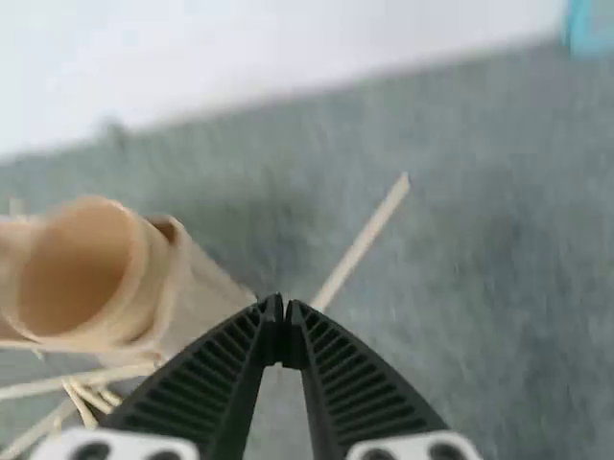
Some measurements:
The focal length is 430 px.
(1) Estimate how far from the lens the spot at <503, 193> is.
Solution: around 38.1 centimetres
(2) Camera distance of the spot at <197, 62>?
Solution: around 46.0 centimetres
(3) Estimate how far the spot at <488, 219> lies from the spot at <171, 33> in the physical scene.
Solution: around 34.9 centimetres
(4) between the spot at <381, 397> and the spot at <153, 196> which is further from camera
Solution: the spot at <153, 196>
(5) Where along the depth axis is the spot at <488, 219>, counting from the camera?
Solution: around 37.4 centimetres
